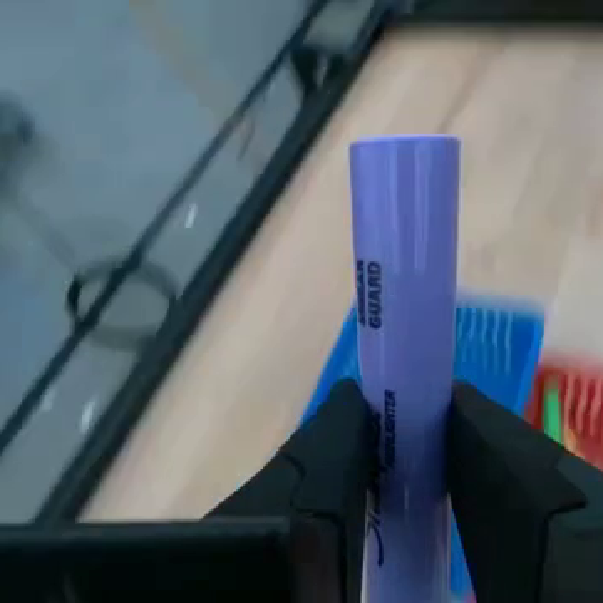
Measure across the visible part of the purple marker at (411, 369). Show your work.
True span: about 1.5 cm
Edge pixels: (360, 369), (451, 369)
Apparent span = 451 - 360 = 91 px
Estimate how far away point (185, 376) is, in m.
0.40
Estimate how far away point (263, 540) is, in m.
0.04
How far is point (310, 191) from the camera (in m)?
0.47
